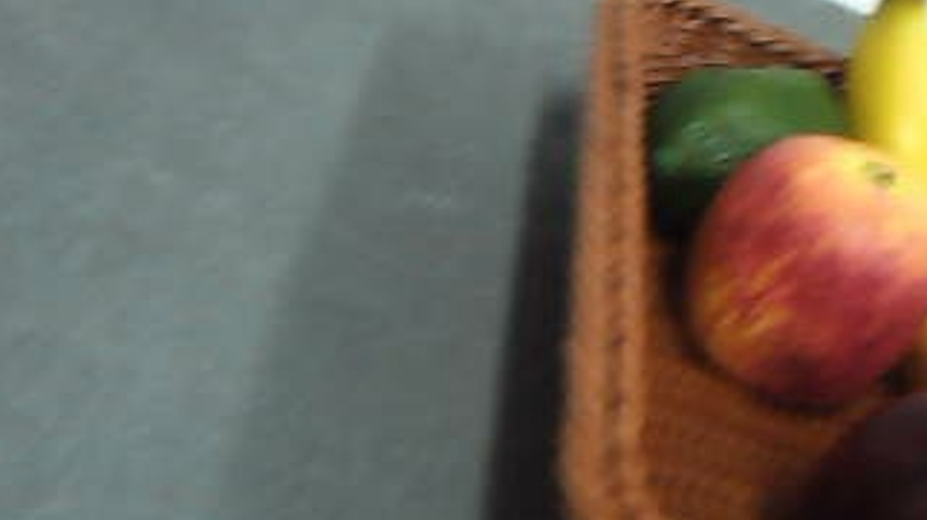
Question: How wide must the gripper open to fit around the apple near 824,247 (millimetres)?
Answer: Roughly 66 millimetres.

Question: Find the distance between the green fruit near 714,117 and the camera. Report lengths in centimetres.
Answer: That's 39.8 centimetres.

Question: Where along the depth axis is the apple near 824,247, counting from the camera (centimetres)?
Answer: 33.7 centimetres or so.

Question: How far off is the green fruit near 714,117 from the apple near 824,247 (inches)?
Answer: Just about 3.1 inches.

